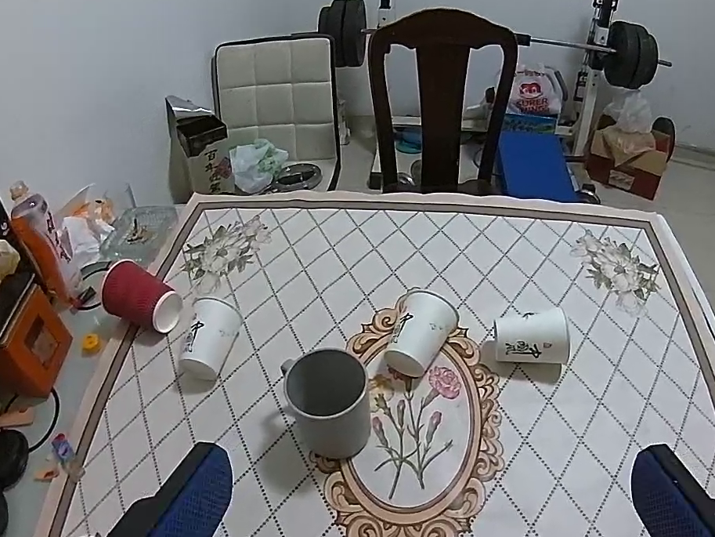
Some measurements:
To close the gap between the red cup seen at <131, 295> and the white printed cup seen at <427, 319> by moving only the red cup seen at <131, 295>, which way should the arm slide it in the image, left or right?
Right
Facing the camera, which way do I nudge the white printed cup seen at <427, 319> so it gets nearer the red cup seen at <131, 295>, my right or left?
Right
